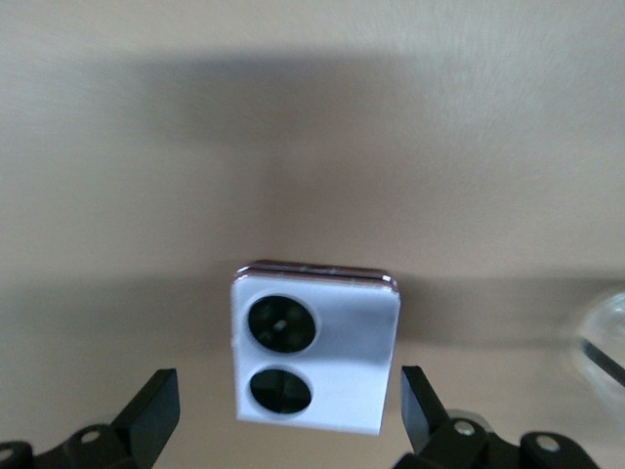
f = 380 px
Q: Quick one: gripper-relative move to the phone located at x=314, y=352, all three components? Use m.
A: 0.011 to the right, 0.001 up, 0.019 forward
